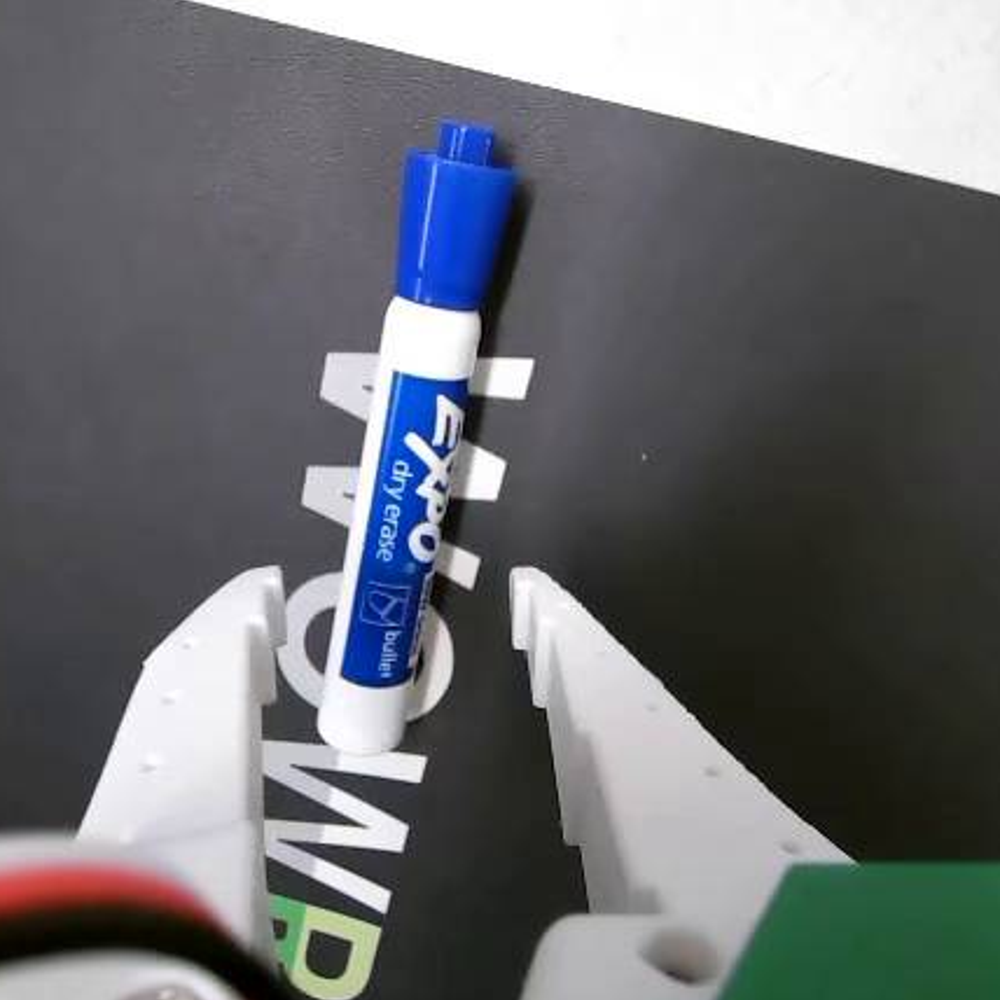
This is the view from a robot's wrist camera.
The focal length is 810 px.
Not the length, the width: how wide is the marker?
0.6 inches
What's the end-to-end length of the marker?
4.9 inches
